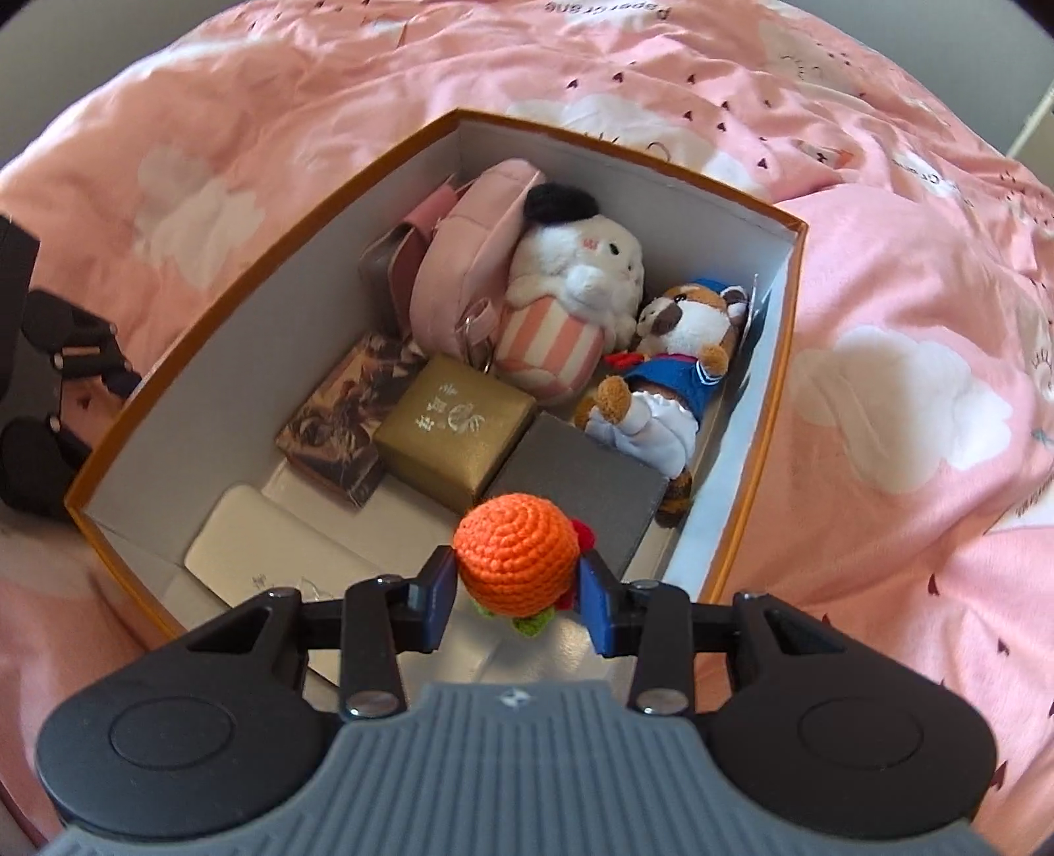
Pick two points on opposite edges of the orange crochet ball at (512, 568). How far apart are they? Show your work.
Actual size ≈ 3.6 cm
Opposite edges: (489, 613), (549, 500)
Size in the image = √((549 − 489)² + (613 − 500)²) = 128 px
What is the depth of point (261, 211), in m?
0.311
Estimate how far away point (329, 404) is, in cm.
25.6
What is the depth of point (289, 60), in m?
0.345
